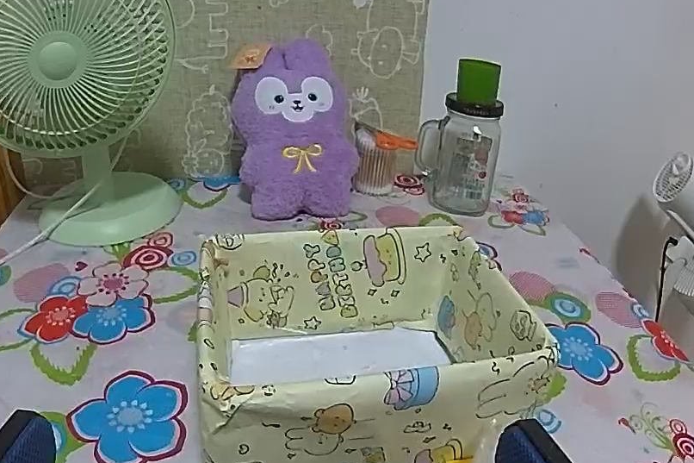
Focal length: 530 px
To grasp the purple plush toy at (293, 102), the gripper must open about 119mm.
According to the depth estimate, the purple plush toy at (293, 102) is 589mm from the camera.
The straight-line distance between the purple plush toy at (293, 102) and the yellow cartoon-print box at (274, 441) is 429mm.
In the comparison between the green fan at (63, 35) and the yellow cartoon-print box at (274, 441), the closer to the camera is the yellow cartoon-print box.
